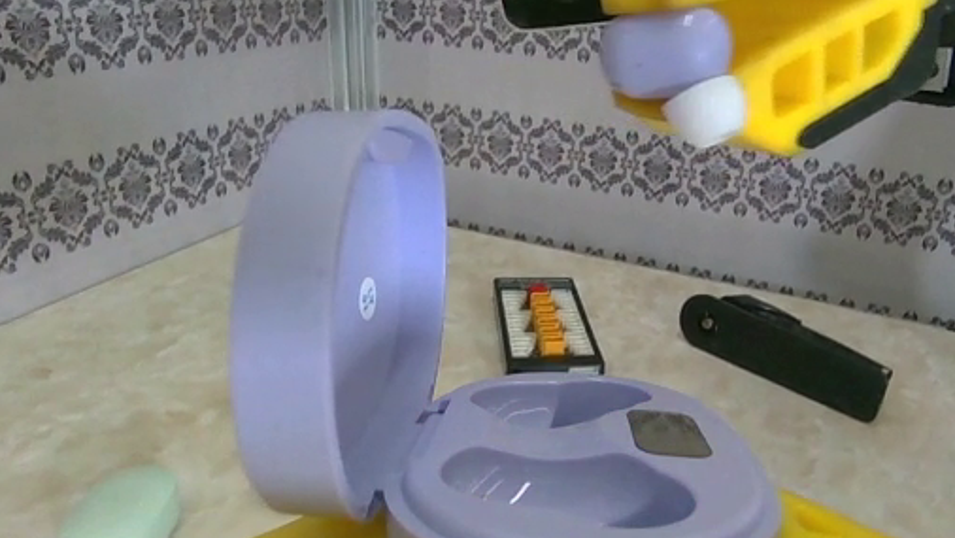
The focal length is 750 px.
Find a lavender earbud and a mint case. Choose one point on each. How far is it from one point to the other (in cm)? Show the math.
Lavender earbud: at (670, 59), depth ≈ 11.7 cm
Mint case: at (119, 525), depth ≈ 33.6 cm
Gap across the image ≈ 26.9 cm
Depth gap = 33.6 - 11.7 = 21.9 cm
Total distance = sqrt(gap across the image^2 + depth gap^2) = sqrt(26.9^2 + 21.9^2) = 34.7 cm
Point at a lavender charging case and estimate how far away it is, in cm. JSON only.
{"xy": [586, 503], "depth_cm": 7.6}
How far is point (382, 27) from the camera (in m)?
0.820
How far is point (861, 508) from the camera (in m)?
0.413
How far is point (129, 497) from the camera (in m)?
0.351
